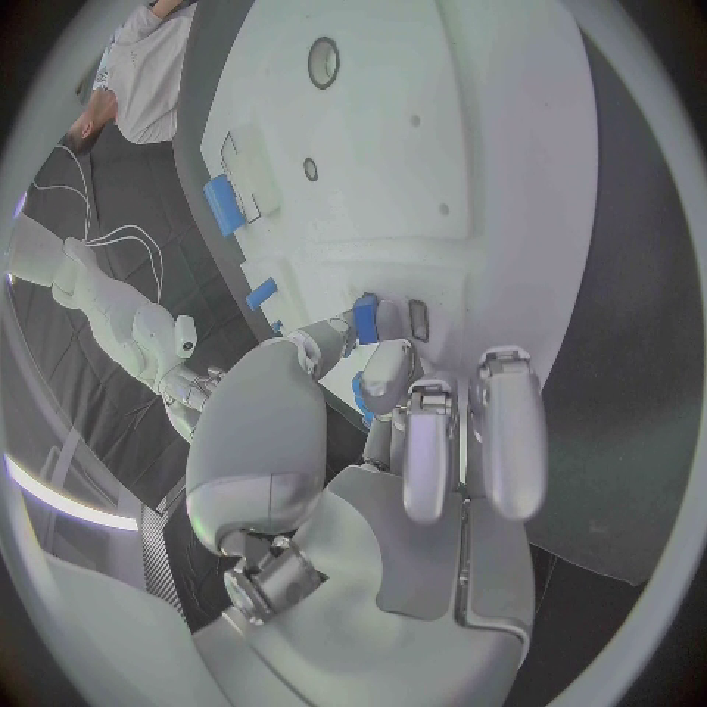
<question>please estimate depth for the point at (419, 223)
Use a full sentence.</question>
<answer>From the viewpoint of this photo, the point at (419, 223) is 81 mm away.</answer>
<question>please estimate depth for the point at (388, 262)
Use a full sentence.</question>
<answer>From the viewpoint of this photo, the point at (388, 262) is 113 mm away.</answer>
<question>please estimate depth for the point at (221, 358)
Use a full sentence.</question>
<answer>From the viewpoint of this photo, the point at (221, 358) is 1020 mm away.</answer>
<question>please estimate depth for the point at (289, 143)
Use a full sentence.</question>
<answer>From the viewpoint of this photo, the point at (289, 143) is 98 mm away.</answer>
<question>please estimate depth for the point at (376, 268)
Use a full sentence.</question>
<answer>From the viewpoint of this photo, the point at (376, 268) is 115 mm away.</answer>
